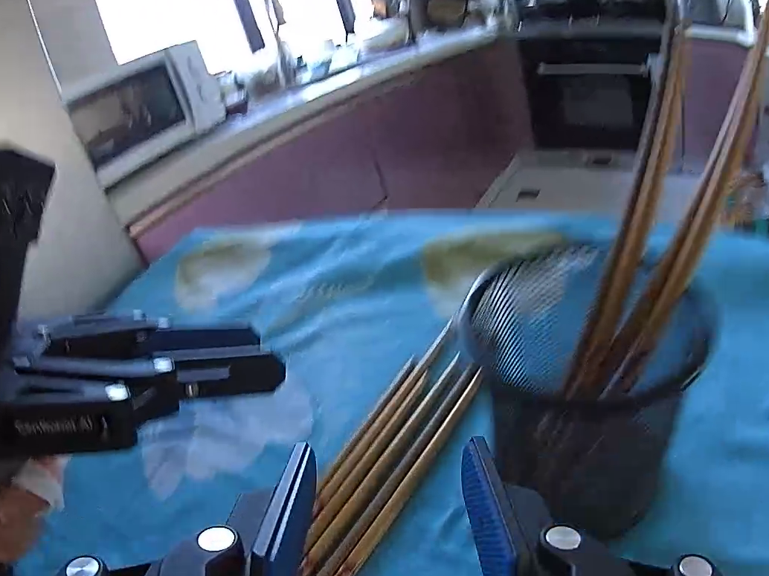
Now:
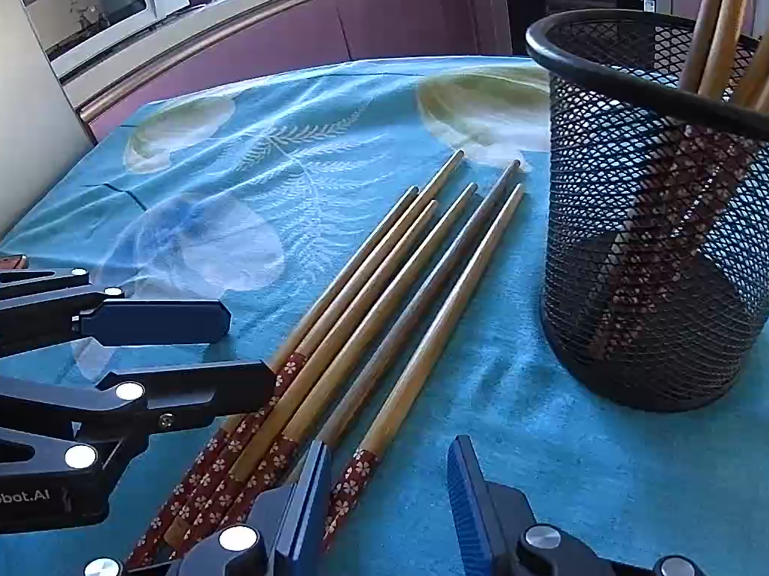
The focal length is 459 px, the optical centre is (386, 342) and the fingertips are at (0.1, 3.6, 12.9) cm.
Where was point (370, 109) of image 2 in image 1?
[382, 273]
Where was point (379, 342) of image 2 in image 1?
[378, 488]
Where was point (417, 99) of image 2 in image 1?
[421, 264]
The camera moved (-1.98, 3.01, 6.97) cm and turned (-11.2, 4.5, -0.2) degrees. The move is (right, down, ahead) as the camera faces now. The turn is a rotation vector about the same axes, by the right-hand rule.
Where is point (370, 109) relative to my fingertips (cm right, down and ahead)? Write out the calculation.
In image 1: (382, 273)
Lens distortion: too large to triangulate
Estimated depth ≈ 28.0 cm
Right of the camera ≈ -1.1 cm
Down from the camera ≈ -15.7 cm
From the fingertips = (right, down, depth) − fingertips = (-1.1, -15.7, 28.0) − (0.1, 3.6, 12.9) = (-1.2, -19.3, 15.1) cm
Is that point where the fingertips would close? no
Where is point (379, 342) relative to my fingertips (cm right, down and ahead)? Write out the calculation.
In image 1: (378, 488)
Lens distortion: too large to triangulate
Estimated depth ≈ 16.3 cm
Right of the camera = (x − centre x) × depth ÷ focal length = (379 − 386) × 16.3 ÷ 459 = -0.2 cm
Down from the camera = (y − centre y) × depth ÷ focal length = (342 − 342) × 16.3 ÷ 459 = 0.0 cm
From the fingertips = (right, down, depth) − fingertips = (-0.2, 0.0, 16.3) − (0.1, 3.6, 12.9) = (-0.3, -3.6, 3.4) cm
Is that point where the fingertips would close? no
